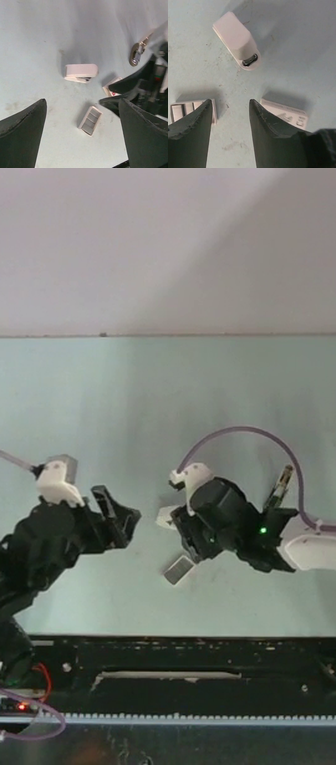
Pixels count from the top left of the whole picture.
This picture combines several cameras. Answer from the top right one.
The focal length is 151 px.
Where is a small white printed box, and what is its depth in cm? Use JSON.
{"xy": [288, 113], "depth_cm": 16.7}
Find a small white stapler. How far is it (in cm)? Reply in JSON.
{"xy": [237, 40], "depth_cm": 12.3}
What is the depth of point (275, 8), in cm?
17.2
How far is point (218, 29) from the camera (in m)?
0.139
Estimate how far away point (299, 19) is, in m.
0.171
